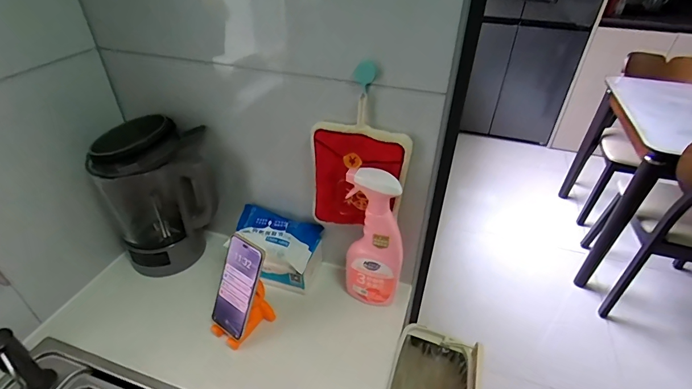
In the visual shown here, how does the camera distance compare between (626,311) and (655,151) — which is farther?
(626,311)

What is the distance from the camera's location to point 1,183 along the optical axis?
0.66m

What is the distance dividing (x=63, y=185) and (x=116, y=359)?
1.138ft

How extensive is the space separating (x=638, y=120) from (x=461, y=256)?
3.022ft

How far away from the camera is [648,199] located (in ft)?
4.66

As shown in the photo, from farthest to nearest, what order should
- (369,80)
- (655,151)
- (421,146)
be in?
(655,151), (421,146), (369,80)

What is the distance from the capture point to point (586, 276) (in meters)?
1.72

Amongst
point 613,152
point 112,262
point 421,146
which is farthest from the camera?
point 613,152

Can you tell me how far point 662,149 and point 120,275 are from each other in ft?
5.45

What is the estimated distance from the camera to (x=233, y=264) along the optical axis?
0.61 m

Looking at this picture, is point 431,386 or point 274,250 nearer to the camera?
point 274,250

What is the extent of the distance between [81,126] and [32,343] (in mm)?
384

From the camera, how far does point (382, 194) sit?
54.9 centimetres

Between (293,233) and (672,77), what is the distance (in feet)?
6.96

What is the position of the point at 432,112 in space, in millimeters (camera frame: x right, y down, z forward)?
(124, -117, 535)

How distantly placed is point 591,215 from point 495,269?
25.62 inches

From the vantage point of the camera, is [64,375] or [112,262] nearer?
[64,375]

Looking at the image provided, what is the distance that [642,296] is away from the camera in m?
1.63

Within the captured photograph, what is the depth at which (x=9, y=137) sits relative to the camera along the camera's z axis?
0.66 m

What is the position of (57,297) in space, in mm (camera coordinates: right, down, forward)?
(-538, 191, 699)

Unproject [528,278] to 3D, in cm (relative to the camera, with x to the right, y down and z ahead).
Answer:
(85.7, 39.3, 175.6)

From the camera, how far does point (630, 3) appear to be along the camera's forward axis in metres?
2.05

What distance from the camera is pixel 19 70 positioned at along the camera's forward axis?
0.64 m
